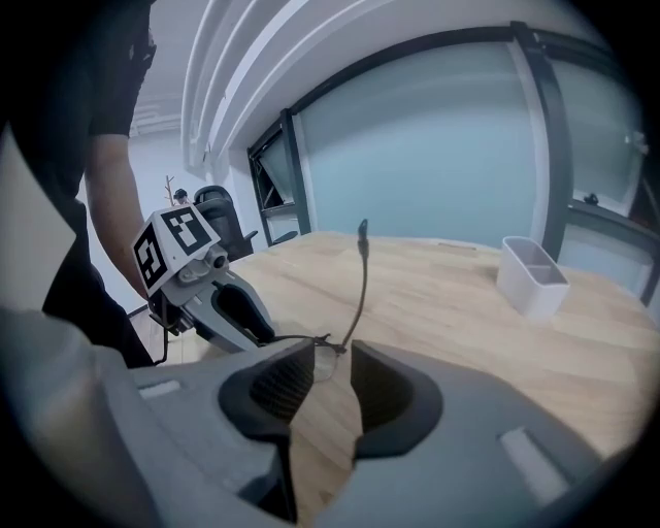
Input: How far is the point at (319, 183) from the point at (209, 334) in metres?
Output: 1.378 m
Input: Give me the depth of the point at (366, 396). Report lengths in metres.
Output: 0.082 m
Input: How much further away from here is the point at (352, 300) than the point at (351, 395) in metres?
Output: 0.144 m
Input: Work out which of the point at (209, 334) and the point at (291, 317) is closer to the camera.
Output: the point at (209, 334)
